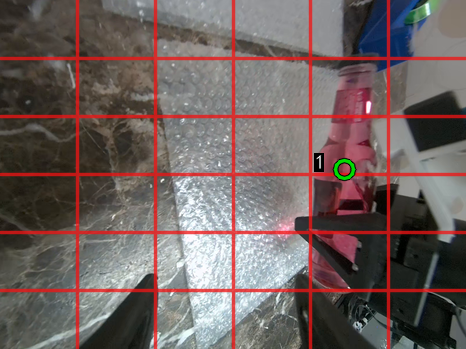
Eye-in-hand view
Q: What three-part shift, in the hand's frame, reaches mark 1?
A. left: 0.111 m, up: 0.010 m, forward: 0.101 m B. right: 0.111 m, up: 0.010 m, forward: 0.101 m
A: B
